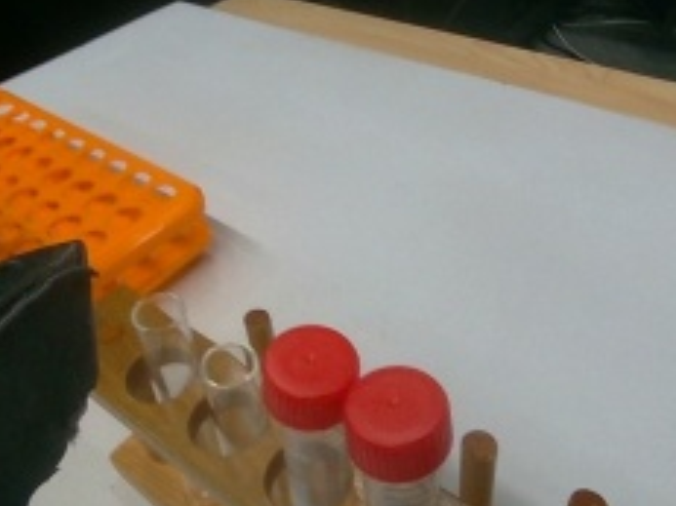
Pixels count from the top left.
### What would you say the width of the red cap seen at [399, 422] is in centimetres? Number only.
1.9

